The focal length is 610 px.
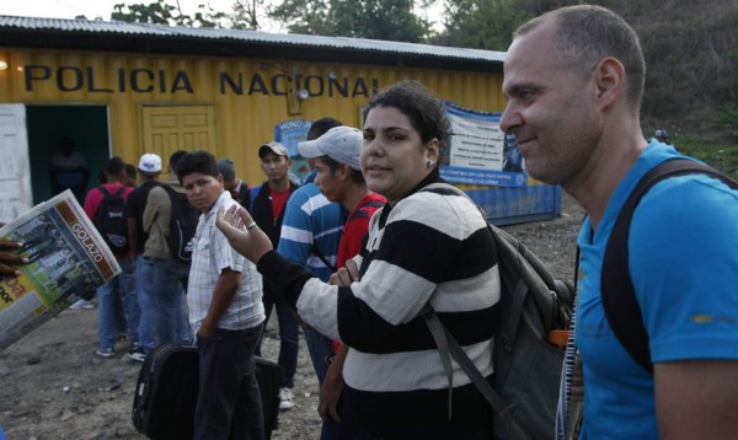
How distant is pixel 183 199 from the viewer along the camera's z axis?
5355mm

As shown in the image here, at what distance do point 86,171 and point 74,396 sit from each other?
21.3 feet

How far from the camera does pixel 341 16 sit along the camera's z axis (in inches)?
1108

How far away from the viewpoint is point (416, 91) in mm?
2064

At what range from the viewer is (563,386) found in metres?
1.44

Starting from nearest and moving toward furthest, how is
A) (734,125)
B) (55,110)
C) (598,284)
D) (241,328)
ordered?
(598,284), (241,328), (55,110), (734,125)

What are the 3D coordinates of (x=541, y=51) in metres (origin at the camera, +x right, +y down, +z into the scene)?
(0.33, -0.33, 1.18)

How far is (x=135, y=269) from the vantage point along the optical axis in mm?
6055

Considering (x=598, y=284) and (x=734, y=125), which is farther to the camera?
(x=734, y=125)

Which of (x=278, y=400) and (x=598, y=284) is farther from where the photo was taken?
(x=278, y=400)

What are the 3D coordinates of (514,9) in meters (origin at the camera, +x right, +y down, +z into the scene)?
(6.76, -9.78, 28.47)

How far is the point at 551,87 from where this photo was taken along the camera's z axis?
3.83ft

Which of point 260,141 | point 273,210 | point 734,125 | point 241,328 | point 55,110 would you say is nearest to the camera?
point 241,328

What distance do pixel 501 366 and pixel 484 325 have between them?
155mm

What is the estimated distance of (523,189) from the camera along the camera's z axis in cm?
1195

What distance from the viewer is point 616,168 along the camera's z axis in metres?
1.17

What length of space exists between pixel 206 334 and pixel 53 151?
10899 millimetres

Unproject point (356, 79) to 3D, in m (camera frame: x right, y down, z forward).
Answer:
(-0.21, -2.29, 9.98)

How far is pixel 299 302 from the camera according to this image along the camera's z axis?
178 centimetres

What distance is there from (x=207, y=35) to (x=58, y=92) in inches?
79.7

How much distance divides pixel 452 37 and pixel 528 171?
2922 centimetres

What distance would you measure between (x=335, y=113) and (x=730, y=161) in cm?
1138

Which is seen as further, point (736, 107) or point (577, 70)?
point (736, 107)
